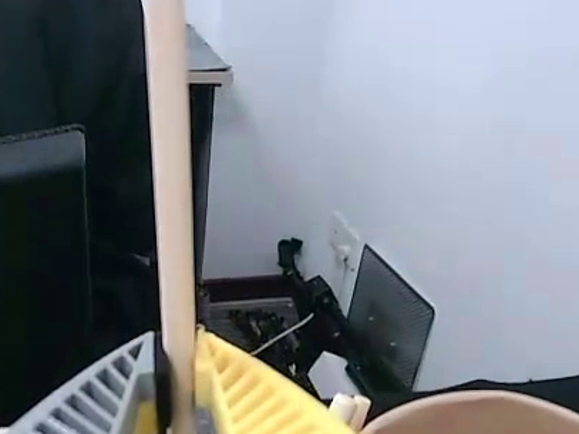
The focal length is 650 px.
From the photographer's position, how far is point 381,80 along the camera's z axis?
122.0 centimetres

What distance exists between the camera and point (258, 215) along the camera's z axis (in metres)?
1.604

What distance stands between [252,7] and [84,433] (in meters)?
1.399

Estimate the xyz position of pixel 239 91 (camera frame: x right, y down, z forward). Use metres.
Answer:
(-0.113, -0.283, 1.476)

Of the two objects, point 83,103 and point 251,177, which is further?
point 251,177

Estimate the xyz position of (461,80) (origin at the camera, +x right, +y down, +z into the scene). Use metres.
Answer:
(0.258, -0.206, 1.032)

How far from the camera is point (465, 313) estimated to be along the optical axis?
42.45 inches

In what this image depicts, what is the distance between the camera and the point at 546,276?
916 mm

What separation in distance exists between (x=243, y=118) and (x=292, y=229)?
1.015ft

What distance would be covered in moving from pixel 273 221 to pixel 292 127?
0.244 metres

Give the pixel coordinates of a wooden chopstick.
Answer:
(165, 167)

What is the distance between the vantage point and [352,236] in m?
1.369

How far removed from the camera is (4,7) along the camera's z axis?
0.405 meters

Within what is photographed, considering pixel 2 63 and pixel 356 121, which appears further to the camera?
pixel 356 121

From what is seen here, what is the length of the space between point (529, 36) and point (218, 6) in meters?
0.715

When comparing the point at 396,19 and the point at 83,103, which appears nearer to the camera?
the point at 83,103

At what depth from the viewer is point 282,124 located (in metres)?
1.510

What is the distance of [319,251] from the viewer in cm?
153.1
